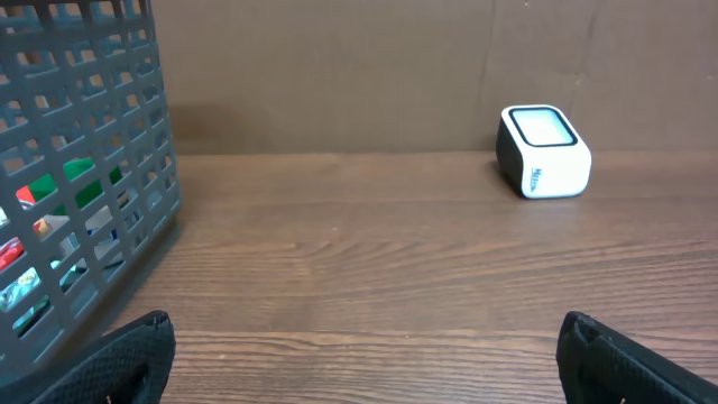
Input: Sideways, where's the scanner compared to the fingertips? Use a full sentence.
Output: I need to move sideways to line up with the scanner, and the move is 225 millimetres right.
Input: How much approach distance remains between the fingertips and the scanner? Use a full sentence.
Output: In the pointing direction, the distance still to close between the jaws and the scanner is 360 millimetres.
